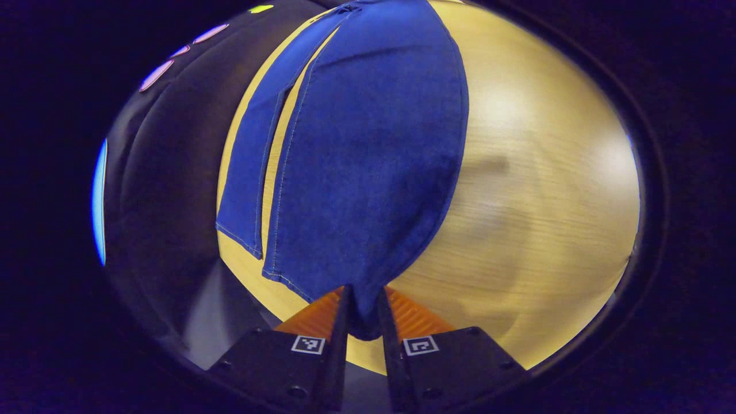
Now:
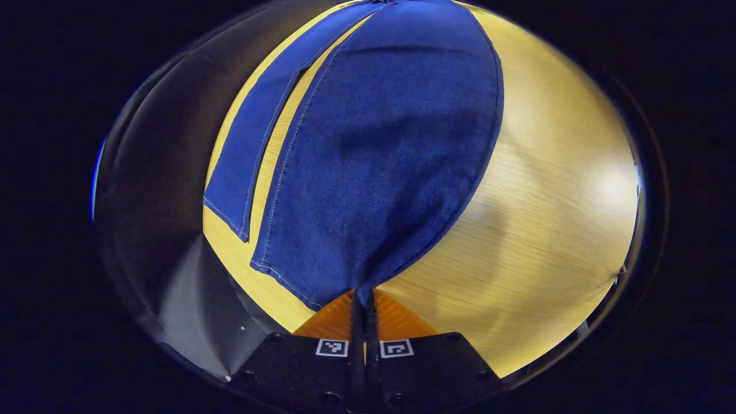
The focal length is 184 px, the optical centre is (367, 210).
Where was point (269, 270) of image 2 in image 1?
[280, 277]
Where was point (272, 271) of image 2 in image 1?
[282, 278]
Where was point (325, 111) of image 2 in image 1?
[307, 122]
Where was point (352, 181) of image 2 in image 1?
[337, 178]
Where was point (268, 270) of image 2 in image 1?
[279, 278]
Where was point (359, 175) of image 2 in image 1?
[342, 171]
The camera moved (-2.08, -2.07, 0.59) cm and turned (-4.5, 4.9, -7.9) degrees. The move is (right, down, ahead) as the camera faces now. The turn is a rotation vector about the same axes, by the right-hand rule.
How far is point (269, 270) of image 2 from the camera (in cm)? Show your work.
Match in image 1: (280, 277)
Lens distortion: too large to triangulate
Depth by eye ~ 19.5 cm
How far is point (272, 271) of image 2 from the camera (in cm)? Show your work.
Match in image 1: (282, 278)
Lens distortion: too large to triangulate
Depth by eye ~ 19.3 cm
